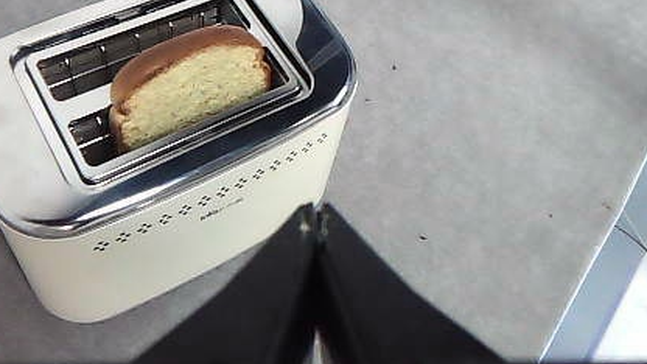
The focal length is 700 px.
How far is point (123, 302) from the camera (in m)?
0.505
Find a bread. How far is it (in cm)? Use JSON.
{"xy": [207, 69], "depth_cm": 42.9}
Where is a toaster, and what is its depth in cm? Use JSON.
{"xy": [104, 227], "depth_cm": 40.3}
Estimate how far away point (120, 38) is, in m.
0.487
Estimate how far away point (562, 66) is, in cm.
75.1
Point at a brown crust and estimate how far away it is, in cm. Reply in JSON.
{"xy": [167, 53], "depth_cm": 41.8}
